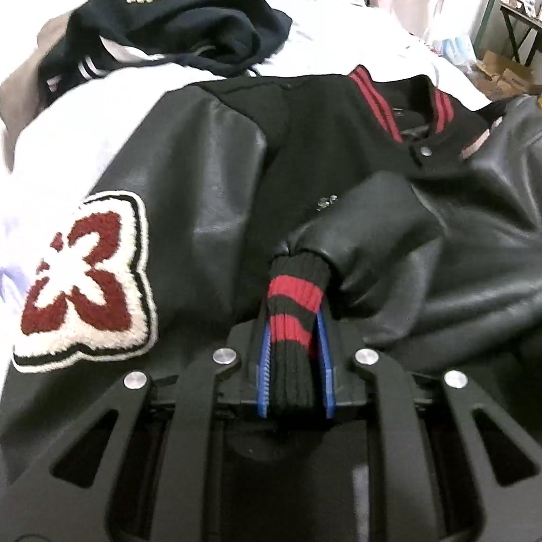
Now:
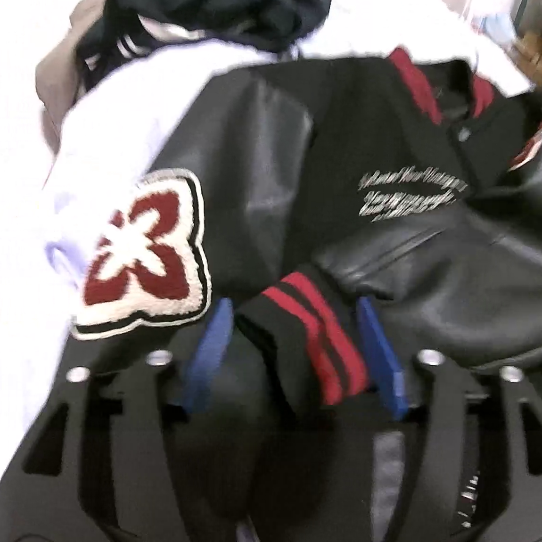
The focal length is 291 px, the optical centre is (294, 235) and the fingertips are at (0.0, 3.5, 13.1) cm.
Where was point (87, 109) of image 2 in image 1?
[38, 129]
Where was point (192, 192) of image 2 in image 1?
[135, 214]
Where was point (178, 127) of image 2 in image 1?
[125, 146]
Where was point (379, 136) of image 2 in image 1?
[337, 157]
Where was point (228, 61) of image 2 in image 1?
[184, 81]
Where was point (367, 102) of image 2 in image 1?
[324, 122]
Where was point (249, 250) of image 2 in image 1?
[198, 279]
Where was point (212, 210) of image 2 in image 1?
[158, 234]
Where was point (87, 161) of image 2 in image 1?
[35, 182]
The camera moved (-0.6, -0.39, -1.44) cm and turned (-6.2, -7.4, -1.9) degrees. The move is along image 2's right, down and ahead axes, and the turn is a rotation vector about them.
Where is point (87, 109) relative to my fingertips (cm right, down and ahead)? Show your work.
In image 1: (38, 129)
Lens distortion: too large to triangulate
Depth ≈ 19.0 cm
Right of the camera ≈ -18.3 cm
Down from the camera ≈ -11.1 cm
From the fingertips = (right, down, depth) − fingertips = (-18.3, -11.1, 19.0) − (0.0, 3.5, 13.1) = (-18.3, -14.6, 5.9) cm
Would closing now pinch that exact spot? no
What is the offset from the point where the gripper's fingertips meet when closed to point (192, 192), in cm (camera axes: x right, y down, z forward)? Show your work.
In image 1: (135, 214)
Lens distortion: too large to triangulate
Depth ≈ 16.1 cm
Right of the camera ≈ -5.9 cm
Down from the camera ≈ -2.5 cm
From the fingertips = (right, down, depth) − fingertips = (-5.9, -2.5, 16.1) − (0.0, 3.5, 13.1) = (-5.9, -6.0, 3.0) cm
Would closing now pinch that exact spot? no
